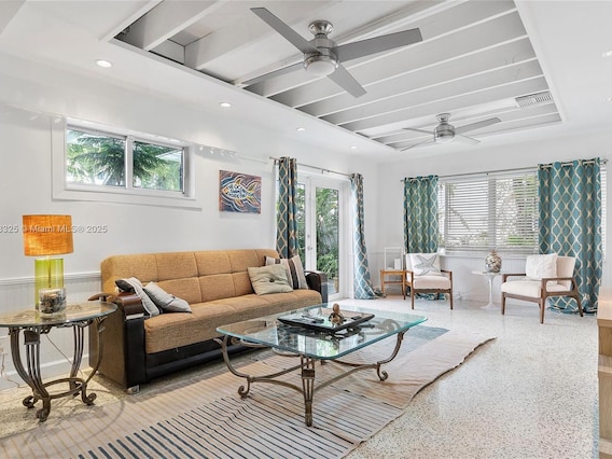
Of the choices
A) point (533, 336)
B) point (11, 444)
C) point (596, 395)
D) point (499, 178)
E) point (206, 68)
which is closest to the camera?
point (11, 444)

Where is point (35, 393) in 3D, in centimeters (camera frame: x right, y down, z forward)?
(-175, 107, 251)

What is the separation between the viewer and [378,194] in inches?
289

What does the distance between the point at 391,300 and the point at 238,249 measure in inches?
118

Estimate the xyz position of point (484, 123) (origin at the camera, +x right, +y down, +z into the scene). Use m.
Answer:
(1.97, -1.17, 4.17)

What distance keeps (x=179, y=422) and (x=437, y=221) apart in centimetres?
542

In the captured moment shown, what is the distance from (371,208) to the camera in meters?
7.14

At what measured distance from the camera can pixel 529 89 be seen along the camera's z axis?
3876 millimetres

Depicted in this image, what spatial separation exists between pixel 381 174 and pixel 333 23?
4.81 metres

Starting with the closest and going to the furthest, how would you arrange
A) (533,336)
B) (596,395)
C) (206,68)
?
1. (596,395)
2. (206,68)
3. (533,336)

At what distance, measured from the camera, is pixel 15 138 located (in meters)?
3.03

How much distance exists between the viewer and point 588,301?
5068 mm

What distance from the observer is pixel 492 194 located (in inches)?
241

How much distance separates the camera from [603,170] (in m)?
5.18

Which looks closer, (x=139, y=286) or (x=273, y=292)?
(x=139, y=286)

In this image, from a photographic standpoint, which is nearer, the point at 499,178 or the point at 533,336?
the point at 533,336

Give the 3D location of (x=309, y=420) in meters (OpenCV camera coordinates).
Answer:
(0.02, 1.14, 2.27)

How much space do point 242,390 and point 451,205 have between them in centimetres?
513

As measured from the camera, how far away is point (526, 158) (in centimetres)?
576

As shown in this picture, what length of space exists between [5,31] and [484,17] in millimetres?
3220

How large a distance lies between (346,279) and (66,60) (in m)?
4.96

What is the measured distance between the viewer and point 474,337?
4.03 metres

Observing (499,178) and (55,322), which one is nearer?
(55,322)
